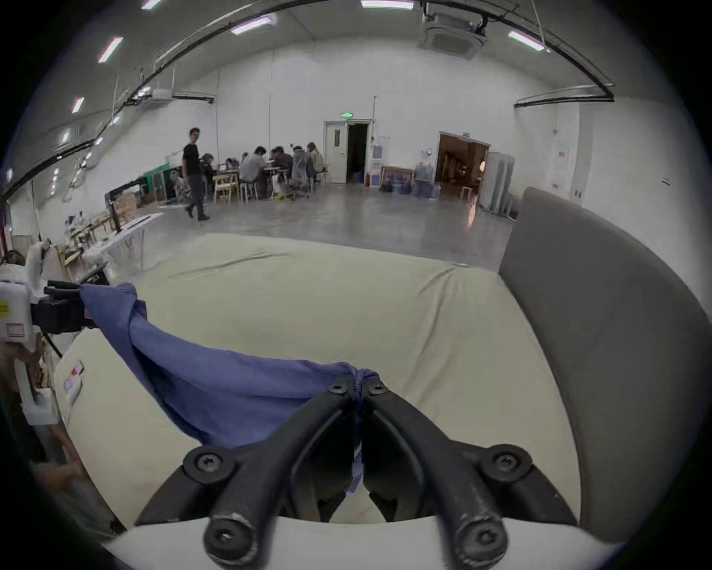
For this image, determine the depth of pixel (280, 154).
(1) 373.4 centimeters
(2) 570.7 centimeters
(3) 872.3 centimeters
1

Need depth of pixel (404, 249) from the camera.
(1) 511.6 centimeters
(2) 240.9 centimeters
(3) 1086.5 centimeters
2

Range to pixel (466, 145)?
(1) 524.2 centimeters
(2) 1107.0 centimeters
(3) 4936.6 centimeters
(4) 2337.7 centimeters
1

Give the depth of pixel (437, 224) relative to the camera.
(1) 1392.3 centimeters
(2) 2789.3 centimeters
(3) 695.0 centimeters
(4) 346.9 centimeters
4

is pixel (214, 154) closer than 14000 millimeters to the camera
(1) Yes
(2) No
1

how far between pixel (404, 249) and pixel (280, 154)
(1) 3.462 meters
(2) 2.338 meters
1

